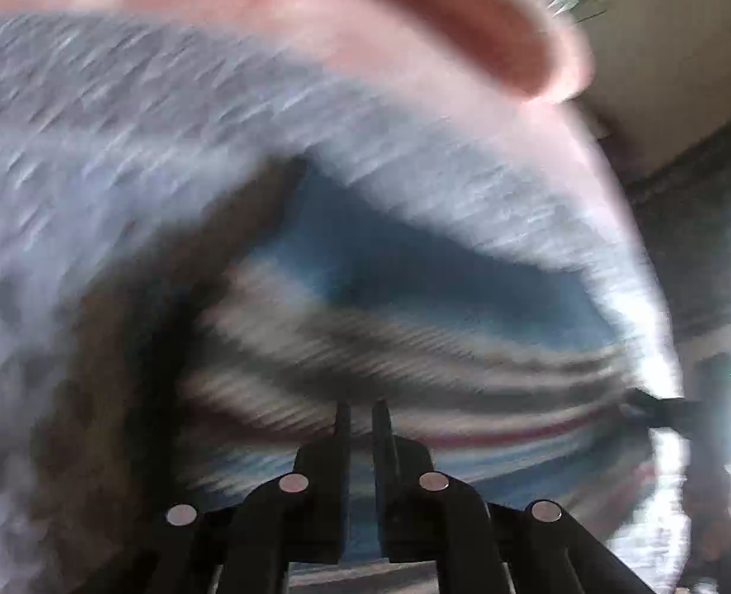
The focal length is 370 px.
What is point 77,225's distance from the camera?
0.143 m

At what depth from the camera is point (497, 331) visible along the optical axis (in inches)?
11.08

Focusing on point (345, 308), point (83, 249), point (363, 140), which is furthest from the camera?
point (363, 140)

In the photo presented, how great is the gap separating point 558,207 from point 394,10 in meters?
0.428

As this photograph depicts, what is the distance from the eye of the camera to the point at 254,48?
25.8 cm

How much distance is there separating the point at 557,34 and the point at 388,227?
606mm

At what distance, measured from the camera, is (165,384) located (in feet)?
0.464

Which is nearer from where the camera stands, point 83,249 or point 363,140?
point 83,249

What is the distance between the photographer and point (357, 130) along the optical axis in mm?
277

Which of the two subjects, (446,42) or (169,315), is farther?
(446,42)

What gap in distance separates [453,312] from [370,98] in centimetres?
21.5

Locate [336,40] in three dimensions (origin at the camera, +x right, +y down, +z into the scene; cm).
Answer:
(-3.1, -28.6, 33.3)

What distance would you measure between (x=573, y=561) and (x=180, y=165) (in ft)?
0.798

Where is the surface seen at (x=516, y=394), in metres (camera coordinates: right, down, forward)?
(0.120, 0.076, 0.266)

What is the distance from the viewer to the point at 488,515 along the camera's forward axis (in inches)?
2.59

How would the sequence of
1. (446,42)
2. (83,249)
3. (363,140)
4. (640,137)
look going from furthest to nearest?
(640,137)
(446,42)
(363,140)
(83,249)

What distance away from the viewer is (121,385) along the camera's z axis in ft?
0.431

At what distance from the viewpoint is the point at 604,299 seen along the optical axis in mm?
478

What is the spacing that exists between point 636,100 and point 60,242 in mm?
2487

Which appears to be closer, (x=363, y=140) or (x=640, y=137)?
(x=363, y=140)

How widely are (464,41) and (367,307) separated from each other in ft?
2.038

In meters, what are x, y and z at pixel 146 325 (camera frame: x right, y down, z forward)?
(-0.101, 0.012, 0.146)

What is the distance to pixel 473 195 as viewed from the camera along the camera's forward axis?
0.343 m
